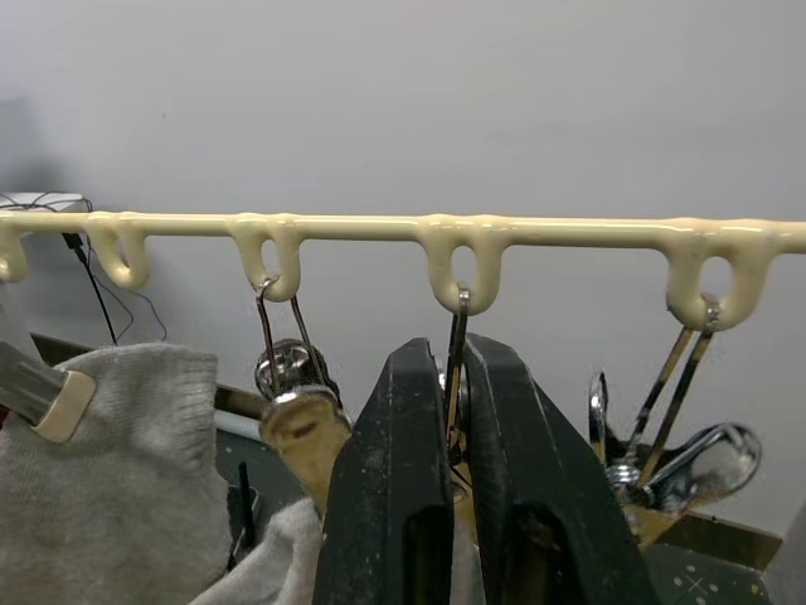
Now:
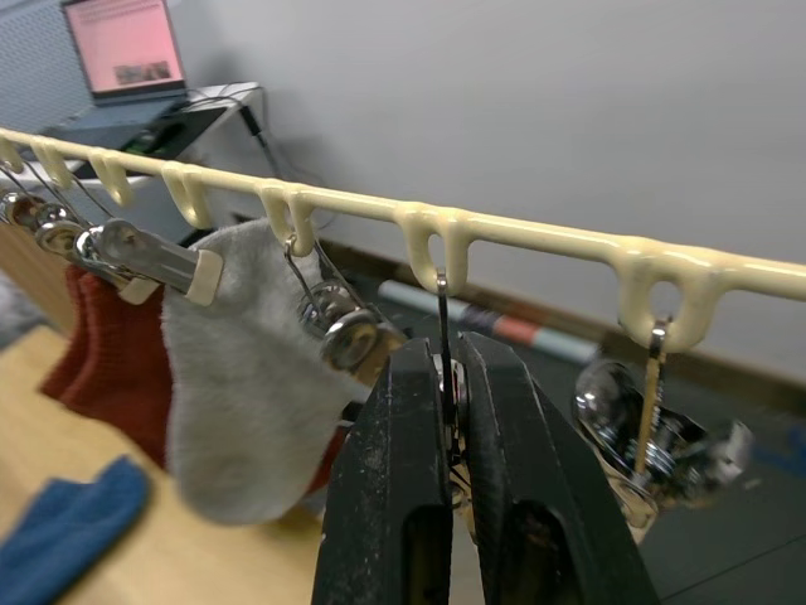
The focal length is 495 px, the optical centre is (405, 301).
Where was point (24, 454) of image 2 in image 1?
out of view
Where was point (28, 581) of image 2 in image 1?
out of view
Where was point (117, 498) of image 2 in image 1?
out of view
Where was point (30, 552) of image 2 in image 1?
out of view
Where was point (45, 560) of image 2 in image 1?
out of view
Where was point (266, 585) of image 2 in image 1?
out of view
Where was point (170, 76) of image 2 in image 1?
out of view
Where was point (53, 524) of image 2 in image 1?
out of view
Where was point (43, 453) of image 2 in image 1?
out of view
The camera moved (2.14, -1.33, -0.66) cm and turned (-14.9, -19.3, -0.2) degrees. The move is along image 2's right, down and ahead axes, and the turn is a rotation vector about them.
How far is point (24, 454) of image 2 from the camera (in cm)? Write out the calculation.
Same point in image 1: out of view, so can't triangulate
Depth by eye ≈ 43.5 cm
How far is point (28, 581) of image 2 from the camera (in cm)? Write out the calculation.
Same point in image 1: out of view, so can't triangulate
Depth by eye ≈ 33.5 cm
